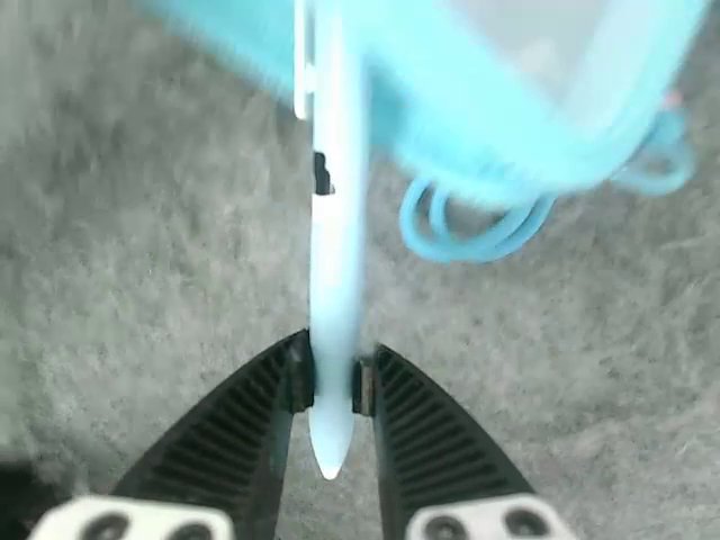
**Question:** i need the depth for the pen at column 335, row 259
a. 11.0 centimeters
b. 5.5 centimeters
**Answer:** a

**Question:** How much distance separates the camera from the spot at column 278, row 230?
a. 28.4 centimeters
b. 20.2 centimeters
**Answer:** b

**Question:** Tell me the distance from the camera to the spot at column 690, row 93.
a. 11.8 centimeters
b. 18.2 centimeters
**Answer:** b

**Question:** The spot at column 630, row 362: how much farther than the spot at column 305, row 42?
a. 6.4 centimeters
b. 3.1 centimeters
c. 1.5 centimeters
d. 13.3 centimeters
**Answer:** d

